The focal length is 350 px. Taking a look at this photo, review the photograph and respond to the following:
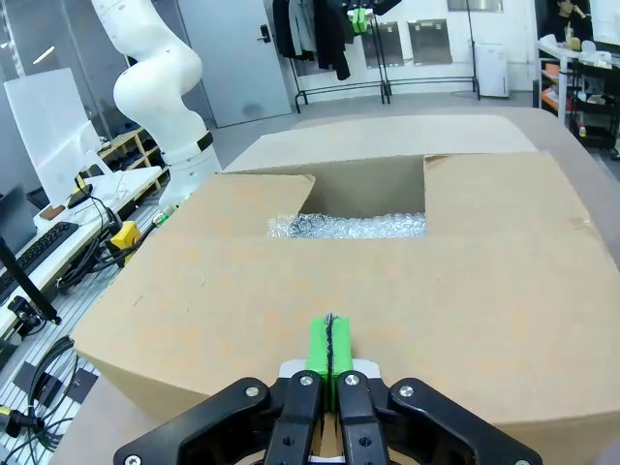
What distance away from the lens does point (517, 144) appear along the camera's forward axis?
29.7 cm

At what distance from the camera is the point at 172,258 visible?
255mm

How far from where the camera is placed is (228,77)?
12.497 ft

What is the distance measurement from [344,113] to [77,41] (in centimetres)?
276.5

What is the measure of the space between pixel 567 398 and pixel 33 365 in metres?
0.799

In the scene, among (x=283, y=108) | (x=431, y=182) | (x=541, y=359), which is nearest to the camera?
(x=541, y=359)

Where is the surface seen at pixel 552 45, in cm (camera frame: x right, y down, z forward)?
(214.3, -174.9, 221.1)

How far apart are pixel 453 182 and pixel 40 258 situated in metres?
0.965

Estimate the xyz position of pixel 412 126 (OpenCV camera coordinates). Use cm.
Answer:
(11.6, -13.3, 37.7)

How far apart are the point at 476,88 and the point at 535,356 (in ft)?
13.028

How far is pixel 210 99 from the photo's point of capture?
4.033 metres

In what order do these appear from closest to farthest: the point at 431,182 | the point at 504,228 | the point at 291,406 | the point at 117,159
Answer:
the point at 291,406
the point at 504,228
the point at 431,182
the point at 117,159

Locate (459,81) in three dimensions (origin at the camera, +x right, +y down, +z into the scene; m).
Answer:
(1.681, -1.814, 3.437)

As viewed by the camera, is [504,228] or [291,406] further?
[504,228]

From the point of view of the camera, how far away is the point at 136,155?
2.871 meters

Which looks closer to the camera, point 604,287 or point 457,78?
point 604,287

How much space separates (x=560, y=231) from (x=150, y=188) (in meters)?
1.139

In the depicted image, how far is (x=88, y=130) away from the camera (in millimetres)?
1042

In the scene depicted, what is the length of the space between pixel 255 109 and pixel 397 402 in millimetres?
4323

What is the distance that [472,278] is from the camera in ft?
0.583

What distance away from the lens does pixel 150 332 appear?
195 mm

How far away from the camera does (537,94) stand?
261.2cm

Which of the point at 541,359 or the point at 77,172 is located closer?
the point at 541,359
